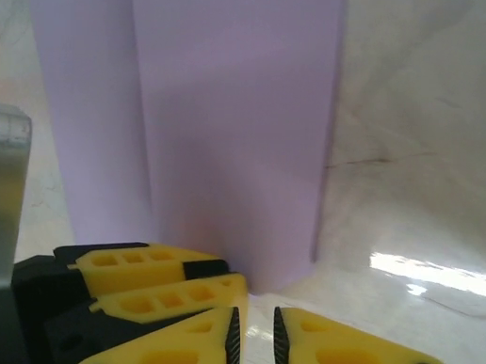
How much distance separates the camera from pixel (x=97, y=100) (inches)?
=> The depth is 7.7 inches.
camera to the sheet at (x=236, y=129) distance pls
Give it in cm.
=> It's roughly 14.1 centimetres from the lens.
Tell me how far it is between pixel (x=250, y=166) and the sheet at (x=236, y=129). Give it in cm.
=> Roughly 1.5 centimetres in a straight line.
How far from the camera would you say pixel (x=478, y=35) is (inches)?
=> Roughly 3.4 inches.
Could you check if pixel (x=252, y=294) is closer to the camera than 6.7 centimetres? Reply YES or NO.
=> NO
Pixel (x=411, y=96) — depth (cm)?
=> Depth: 9.8 centimetres.
